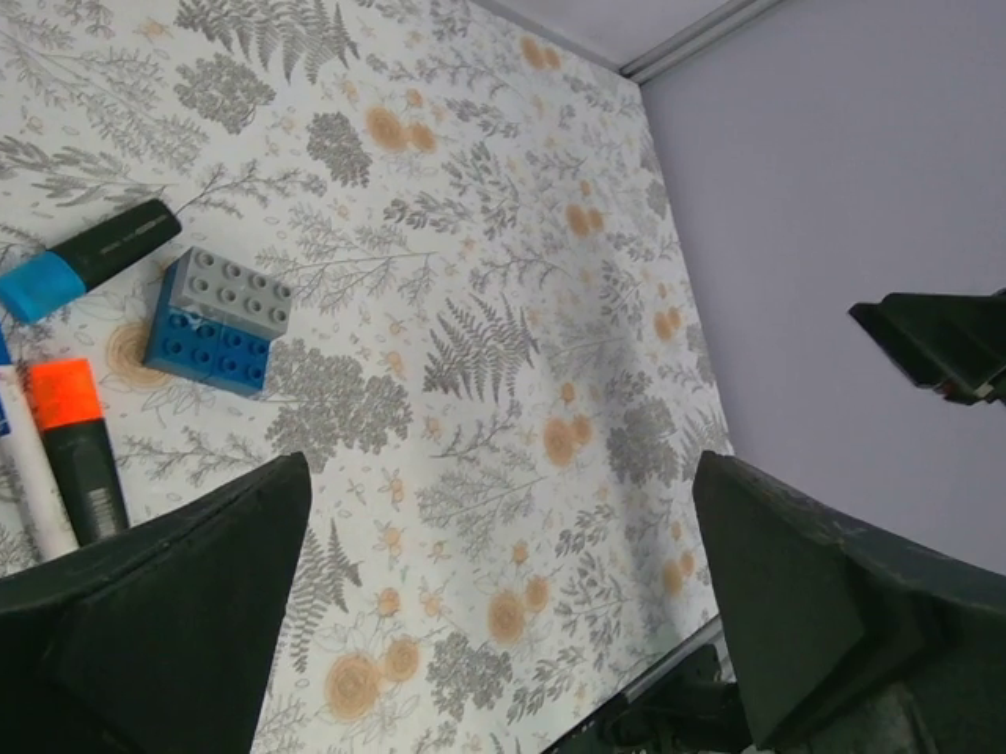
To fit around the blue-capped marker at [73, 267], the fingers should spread 1 inch.
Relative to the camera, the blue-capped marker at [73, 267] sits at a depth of 14 inches.
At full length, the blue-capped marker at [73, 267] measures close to 4 inches.
